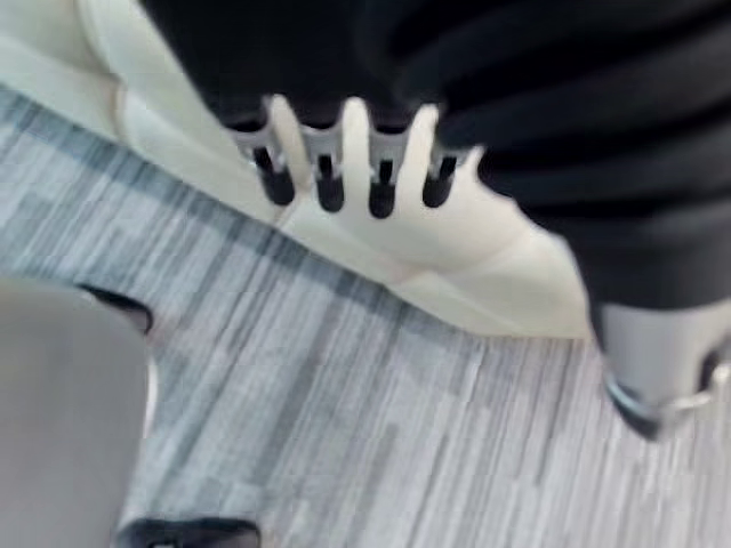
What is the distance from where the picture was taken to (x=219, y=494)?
1.831 feet

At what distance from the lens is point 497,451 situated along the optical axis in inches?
30.84

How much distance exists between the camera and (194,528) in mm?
540

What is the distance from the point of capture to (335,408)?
0.645 metres

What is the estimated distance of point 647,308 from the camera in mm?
80

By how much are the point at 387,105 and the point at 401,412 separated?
70.2 centimetres

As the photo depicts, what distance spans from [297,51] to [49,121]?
0.686 m

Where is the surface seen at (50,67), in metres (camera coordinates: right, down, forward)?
(-0.334, -0.225, 0.357)

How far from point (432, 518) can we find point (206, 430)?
1.552 ft

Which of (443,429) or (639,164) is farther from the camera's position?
(443,429)

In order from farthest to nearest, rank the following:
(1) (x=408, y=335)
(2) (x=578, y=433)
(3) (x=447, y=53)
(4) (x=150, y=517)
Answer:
(2) (x=578, y=433) > (1) (x=408, y=335) > (4) (x=150, y=517) > (3) (x=447, y=53)

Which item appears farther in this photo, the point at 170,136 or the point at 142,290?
the point at 142,290

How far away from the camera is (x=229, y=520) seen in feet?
1.837

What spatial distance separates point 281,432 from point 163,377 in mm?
209

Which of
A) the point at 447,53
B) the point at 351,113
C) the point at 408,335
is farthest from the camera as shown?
the point at 408,335

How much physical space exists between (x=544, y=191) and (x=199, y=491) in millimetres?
665

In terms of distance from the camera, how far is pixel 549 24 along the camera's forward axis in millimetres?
63

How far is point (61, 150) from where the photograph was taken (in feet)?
1.688

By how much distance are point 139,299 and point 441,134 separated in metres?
0.608

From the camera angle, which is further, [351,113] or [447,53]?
[351,113]

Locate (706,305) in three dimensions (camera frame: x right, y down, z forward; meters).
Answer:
(0.071, 0.004, 0.075)

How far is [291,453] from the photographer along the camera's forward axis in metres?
0.607

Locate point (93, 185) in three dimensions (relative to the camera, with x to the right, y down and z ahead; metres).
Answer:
(-0.423, -0.151, 0.527)
